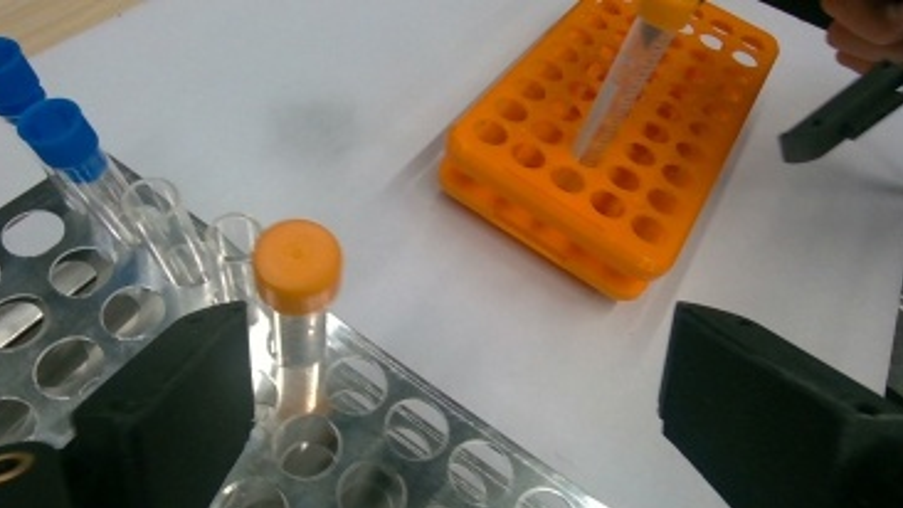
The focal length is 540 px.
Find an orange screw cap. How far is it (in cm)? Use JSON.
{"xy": [299, 260], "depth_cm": 12.4}
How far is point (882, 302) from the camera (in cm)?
31.7
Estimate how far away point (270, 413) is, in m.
0.159
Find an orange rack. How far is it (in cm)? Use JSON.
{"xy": [603, 215], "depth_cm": 26.8}
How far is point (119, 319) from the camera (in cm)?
16.7
